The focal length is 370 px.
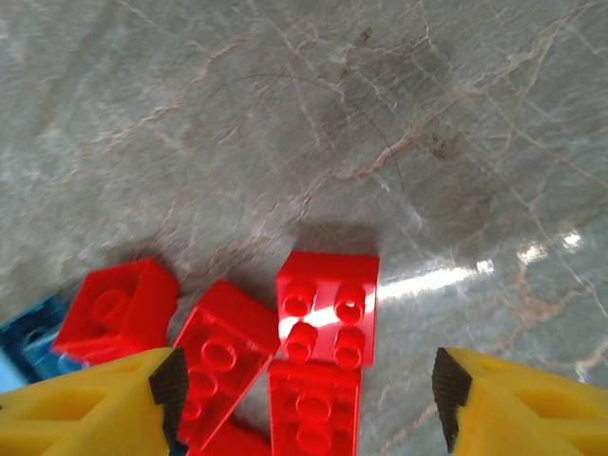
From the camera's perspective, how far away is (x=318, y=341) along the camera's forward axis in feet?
0.40

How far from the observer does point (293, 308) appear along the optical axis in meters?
0.12

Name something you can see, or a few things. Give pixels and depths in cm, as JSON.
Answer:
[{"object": "red bricks", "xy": [329, 309], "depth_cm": 11.7}]

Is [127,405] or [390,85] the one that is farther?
[390,85]

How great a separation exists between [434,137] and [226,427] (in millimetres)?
147

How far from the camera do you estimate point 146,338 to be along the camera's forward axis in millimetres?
128

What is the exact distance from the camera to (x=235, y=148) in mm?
126

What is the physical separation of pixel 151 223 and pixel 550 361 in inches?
6.03

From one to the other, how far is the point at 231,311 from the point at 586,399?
9.9 centimetres

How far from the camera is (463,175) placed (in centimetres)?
11.3

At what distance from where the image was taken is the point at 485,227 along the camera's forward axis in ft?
0.38

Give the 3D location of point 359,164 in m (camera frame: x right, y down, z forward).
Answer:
(0.016, -0.019, 0.118)

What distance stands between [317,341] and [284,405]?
31 mm

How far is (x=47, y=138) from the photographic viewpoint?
0.14m

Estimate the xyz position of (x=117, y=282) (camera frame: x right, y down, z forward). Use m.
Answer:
(-0.071, 0.021, 0.137)

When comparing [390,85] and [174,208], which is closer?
[390,85]

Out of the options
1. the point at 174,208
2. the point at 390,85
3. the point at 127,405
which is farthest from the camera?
the point at 174,208

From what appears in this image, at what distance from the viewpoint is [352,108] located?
11.3 cm
